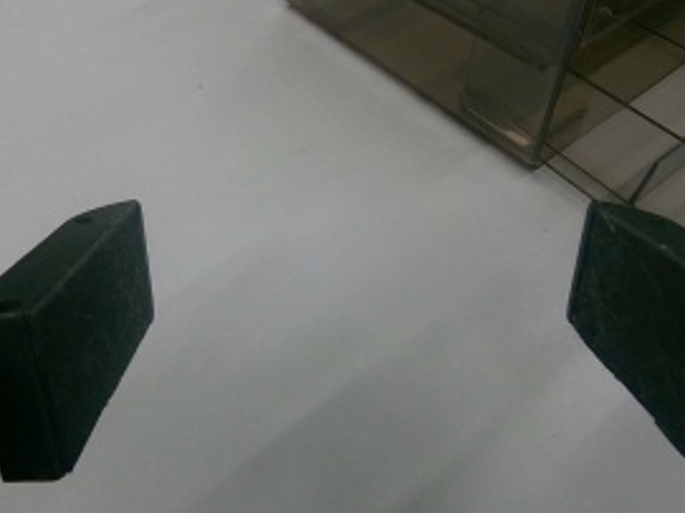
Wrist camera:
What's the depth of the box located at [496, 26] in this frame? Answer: 5.9 in
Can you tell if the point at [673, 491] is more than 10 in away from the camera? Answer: no
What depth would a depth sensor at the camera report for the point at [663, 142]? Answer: 7.0 in
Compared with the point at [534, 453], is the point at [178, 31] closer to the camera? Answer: no
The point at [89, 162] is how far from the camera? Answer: 7.3 in
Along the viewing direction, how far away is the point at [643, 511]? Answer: 4.6 in
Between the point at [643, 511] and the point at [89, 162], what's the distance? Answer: 7.3 in
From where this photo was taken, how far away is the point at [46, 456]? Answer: 2.8 in
